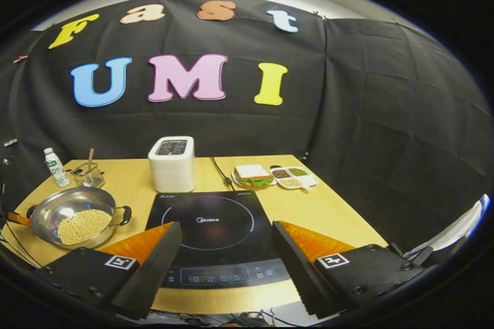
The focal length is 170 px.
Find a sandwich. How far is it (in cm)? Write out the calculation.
Pixel: (251, 175)
Edges: (234, 175), (272, 175)
Span in the image = 272 - 234 = 38 px
Real span ≈ 12.3 cm
Distance from the camera = focal length * real span / span in the image = 170 * 12.3 / 38 = 55.0 cm
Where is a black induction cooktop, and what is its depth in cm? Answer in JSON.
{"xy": [226, 259], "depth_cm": 26.6}
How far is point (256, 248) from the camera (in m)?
0.291
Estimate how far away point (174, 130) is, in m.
0.789
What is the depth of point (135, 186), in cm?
55.8
